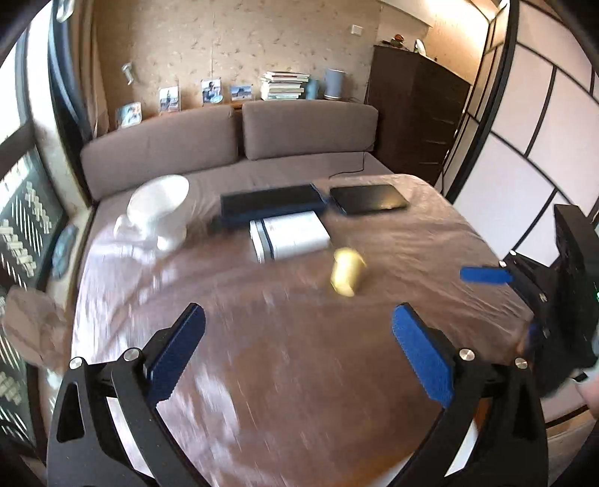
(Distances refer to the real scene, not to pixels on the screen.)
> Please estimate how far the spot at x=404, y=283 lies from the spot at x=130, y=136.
Roughly 130.0 centimetres.
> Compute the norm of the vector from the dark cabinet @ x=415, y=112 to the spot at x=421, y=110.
Roughly 5.9 centimetres.
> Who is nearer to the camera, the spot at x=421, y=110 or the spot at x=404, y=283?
The spot at x=404, y=283.
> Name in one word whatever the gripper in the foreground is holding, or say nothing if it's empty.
Nothing
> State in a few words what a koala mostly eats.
Eucalyptus leaves
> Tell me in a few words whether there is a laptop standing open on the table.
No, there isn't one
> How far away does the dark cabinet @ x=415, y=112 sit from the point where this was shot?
Roughly 118.2 centimetres.
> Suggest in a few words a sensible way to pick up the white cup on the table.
Gently, by its handle
